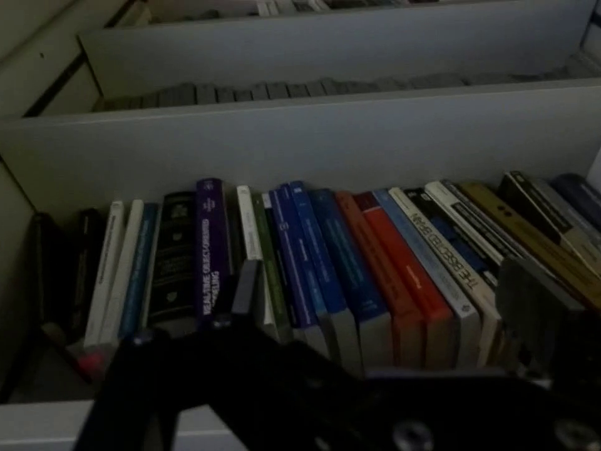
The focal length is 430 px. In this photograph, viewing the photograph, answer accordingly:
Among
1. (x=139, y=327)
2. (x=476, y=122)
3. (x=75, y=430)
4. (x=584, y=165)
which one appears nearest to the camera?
(x=75, y=430)

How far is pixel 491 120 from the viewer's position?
556 millimetres

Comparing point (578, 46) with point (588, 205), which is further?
point (578, 46)

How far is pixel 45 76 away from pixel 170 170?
1.018ft

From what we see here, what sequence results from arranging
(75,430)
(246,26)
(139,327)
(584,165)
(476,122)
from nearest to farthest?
(75,430) → (139,327) → (476,122) → (584,165) → (246,26)

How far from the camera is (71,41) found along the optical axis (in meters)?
0.787

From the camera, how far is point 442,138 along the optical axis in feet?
1.880

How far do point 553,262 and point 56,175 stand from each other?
25.78 inches

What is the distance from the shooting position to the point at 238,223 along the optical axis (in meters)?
0.576

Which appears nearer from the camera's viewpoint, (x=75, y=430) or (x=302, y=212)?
(x=75, y=430)

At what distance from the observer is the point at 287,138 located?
0.570 meters

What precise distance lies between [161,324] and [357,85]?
23.77 inches

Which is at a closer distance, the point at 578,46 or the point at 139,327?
the point at 139,327

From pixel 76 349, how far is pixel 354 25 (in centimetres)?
69.2

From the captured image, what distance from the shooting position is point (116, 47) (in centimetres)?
81.1

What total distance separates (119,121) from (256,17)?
0.380 metres

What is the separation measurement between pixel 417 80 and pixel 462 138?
12.71 inches

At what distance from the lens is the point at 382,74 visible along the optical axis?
0.853 metres

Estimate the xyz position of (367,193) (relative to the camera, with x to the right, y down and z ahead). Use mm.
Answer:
(98, -47, 626)

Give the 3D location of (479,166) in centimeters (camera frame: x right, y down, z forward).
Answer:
(25.2, -8.2, 60.2)

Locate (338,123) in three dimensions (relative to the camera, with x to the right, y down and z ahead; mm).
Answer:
(49, -133, 556)

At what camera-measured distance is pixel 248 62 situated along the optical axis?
2.731ft

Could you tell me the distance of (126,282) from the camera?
0.528 m
